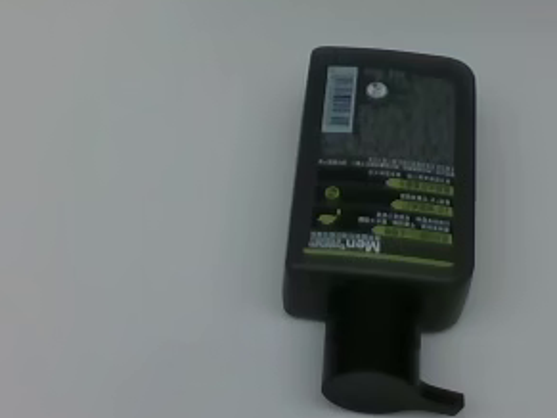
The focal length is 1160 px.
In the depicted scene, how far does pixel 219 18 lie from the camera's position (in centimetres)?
49.2

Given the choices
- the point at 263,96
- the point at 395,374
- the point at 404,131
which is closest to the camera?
the point at 395,374

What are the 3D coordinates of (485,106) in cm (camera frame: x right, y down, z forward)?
(8.4, -4.2, 46.9)

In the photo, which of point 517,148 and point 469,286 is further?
point 517,148

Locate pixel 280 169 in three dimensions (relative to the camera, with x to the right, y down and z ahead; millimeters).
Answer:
(1, -15, 450)

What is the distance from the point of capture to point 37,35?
0.48 m

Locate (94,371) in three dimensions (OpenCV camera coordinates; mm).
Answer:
(-63, 55, 400)

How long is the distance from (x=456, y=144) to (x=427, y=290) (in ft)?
0.20

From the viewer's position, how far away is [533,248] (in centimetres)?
43.2

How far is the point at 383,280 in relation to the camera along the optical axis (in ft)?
1.26

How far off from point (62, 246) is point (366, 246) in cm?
11.5

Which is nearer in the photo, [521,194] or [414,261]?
[414,261]

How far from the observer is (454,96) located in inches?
16.92

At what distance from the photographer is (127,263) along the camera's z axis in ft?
1.39

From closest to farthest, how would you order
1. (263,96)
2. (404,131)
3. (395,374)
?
(395,374) → (404,131) → (263,96)

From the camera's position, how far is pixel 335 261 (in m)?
0.39

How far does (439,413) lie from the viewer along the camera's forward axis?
0.39 metres

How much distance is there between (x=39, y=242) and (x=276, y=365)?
0.328 feet

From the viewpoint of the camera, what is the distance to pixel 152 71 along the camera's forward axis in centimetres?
47.5

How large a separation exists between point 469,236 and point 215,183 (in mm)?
105

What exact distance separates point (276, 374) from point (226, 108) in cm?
11.9

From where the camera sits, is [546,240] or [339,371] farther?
[546,240]

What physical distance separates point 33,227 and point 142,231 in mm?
40
